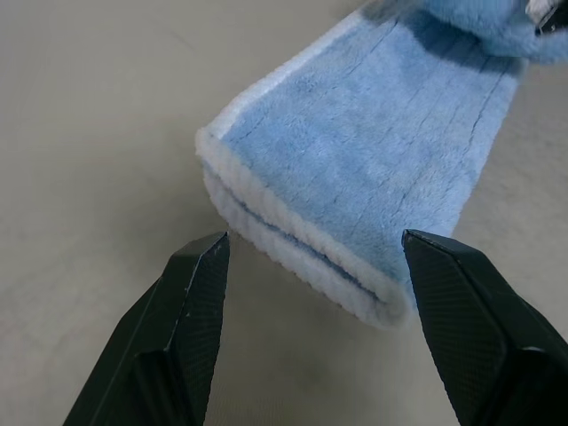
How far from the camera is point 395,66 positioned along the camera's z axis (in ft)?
0.572

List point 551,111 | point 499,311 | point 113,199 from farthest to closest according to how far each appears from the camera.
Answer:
1. point 551,111
2. point 113,199
3. point 499,311

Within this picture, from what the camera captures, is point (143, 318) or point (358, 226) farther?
point (358, 226)

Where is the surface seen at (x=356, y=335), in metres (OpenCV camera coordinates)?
(0.025, 0.040, 0.117)

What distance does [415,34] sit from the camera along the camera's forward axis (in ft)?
0.617

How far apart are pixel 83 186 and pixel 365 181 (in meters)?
0.112

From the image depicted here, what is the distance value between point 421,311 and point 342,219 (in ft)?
0.140

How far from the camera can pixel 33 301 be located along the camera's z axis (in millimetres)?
116

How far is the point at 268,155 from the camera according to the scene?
13.1cm

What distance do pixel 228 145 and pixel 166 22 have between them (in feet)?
0.436

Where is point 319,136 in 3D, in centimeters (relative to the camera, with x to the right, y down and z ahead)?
(1.5, -3.2, 14.0)

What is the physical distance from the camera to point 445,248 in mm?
80

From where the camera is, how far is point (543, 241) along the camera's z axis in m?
0.161

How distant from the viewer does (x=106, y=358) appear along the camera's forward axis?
0.198 feet

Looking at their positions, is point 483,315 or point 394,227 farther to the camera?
point 394,227

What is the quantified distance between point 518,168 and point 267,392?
0.172 meters

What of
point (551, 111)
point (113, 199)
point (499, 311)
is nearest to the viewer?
point (499, 311)

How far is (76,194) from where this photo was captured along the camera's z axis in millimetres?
138

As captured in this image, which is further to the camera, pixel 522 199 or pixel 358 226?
pixel 522 199

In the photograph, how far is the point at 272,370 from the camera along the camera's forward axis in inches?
4.21

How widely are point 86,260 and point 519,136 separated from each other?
228mm

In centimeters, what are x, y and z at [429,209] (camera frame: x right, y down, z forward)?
(5.7, -0.3, 13.5)

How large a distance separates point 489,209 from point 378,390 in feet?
0.345
